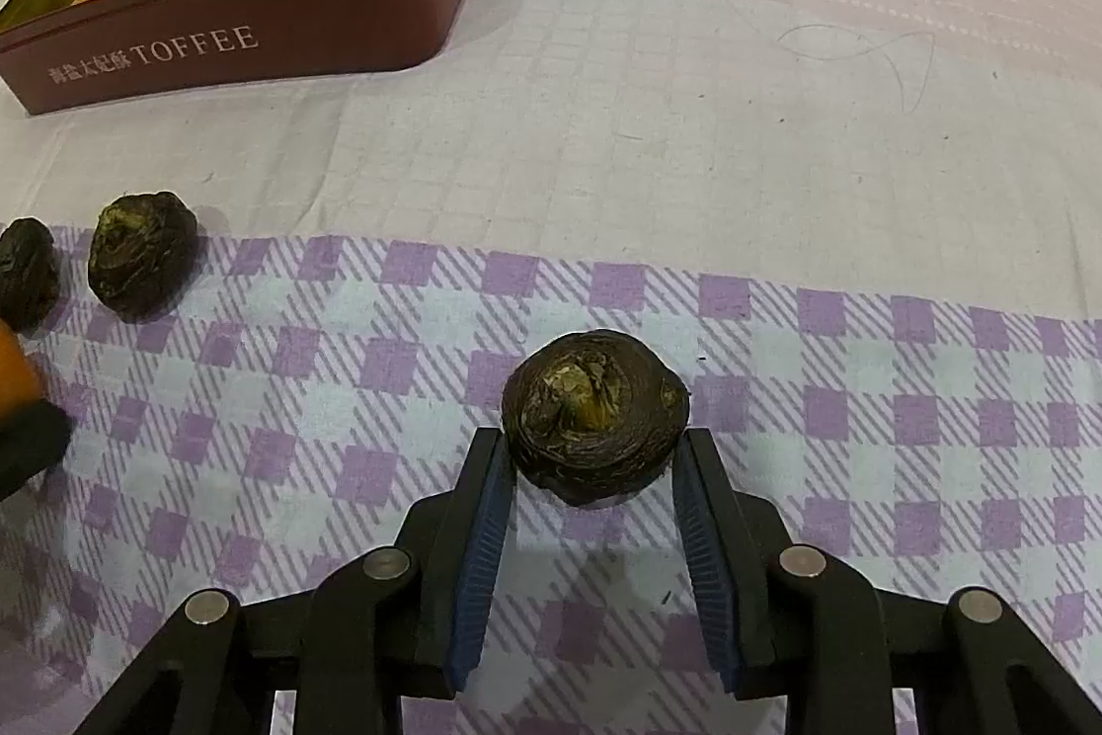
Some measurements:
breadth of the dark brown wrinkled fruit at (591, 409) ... 0.03 m
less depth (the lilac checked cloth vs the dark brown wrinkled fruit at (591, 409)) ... the dark brown wrinkled fruit
